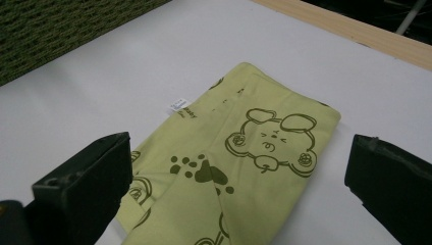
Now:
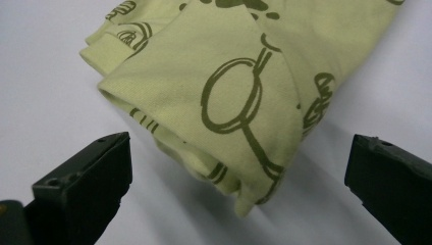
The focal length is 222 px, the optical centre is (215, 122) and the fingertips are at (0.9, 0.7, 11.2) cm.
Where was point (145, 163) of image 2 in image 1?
out of view
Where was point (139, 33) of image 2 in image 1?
[143, 190]
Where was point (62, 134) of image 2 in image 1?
out of view
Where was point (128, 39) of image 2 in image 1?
[136, 195]
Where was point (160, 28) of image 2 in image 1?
[157, 189]
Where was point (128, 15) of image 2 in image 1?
[134, 163]
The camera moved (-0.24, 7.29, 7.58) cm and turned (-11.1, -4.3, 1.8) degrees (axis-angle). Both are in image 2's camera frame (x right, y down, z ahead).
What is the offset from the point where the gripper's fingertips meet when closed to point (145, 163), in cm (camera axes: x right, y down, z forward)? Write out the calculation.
Same point in image 1: out of view, so can't triangulate
Estimated depth ≈ 12.6 cm
Right of the camera = (x - centre x) × depth / focal length = (145 - 215) × 12.6 / 222 = -4.0 cm
Down from the camera = (y - centre y) × depth / focal length = (163 - 122) × 12.6 / 222 = 2.3 cm
From the fingertips = (right, down, depth) - fingertips = (-4.0, 2.3, 12.6) - (0.9, 0.7, 11.2) = (-4.9, 1.6, 1.4) cm
Between the fingers? no
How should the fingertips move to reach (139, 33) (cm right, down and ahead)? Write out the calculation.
Same point in image 1: (143, 190)
Lens distortion: small
Without the rotation = (143, 190) rotated by (11.1, 4.3, -1.8) degrees = (165, 146)
Parallax in y = 146 - 33 = 113 px
Pixels from centre = 146 - 122 = 24 px
Depth = (focal length × move down - pixels from centre × move ahead) / parallax = (222 × 7.29 - 24 × 7.58) / 113 = (1618.38 - 181.92) / 113 = 1436.46 / 113 = 12.7 cm
Right of the camera = (x - centre x) × depth / focal length = (139 - 215) × 12.7 / 222 = -4.3 cm
Down from the camera = (y - centre y) × depth / focal length = (33 - 122) × 12.7 / 222 = -5.1 cm
From the fingertips = (right, down, depth) - fingertips = (-4.3, -5.1, 12.7) - (0.9, 0.7, 11.2) = (-5.2, -5.8, 1.5) cm
Between the fingers? no
